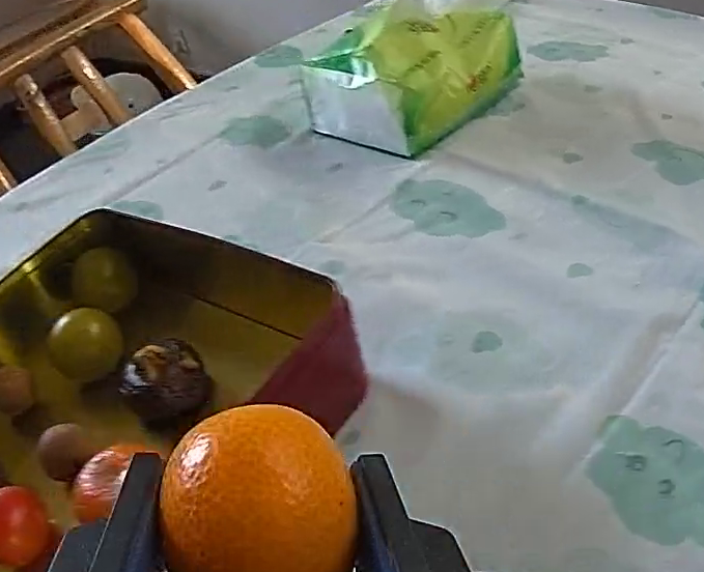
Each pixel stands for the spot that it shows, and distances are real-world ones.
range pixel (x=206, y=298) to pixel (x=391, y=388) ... 11.1 cm
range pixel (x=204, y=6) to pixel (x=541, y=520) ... 188.5 cm
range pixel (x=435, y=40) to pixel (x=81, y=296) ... 26.8 cm
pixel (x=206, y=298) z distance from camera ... 31.4 cm
